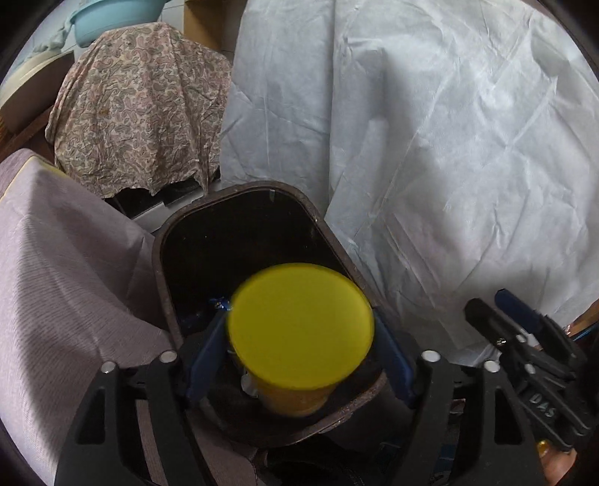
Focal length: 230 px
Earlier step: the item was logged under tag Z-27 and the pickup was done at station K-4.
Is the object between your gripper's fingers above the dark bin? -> Yes, it is being held over the dark bin.
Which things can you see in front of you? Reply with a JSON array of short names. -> ["container with a yellow lid", "dark bin", "silvery-white sheet", "paisley cloth", "light blue basin", "pale mauve cloth", "black gripper fingers"]
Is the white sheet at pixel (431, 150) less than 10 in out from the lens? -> yes
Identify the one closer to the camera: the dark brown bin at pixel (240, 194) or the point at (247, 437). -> the point at (247, 437)
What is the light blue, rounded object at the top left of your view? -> It looks like a plastic basin or tub.
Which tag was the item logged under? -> Tag Z-27
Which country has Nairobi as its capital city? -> Kenya
